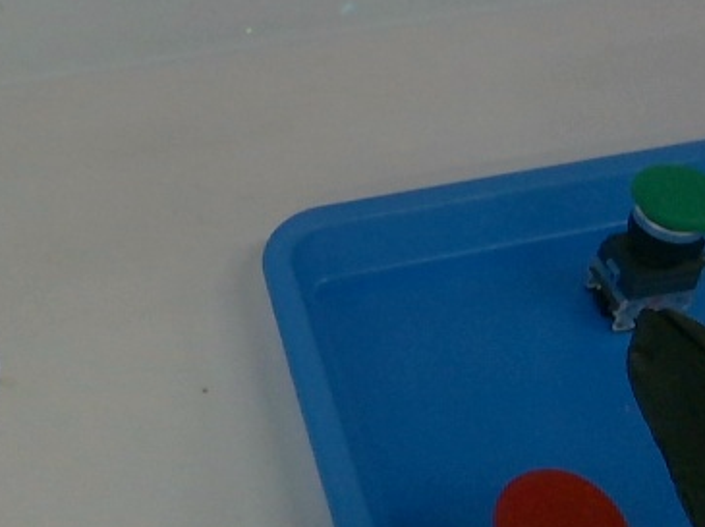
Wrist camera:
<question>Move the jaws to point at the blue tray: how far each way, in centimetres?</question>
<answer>8.6 cm right / 18.7 cm down</answer>
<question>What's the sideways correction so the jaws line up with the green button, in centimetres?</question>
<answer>17.2 cm right</answer>
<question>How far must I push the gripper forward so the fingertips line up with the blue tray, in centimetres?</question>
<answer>19.2 cm</answer>
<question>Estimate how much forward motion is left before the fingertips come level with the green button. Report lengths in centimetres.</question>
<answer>19.8 cm</answer>
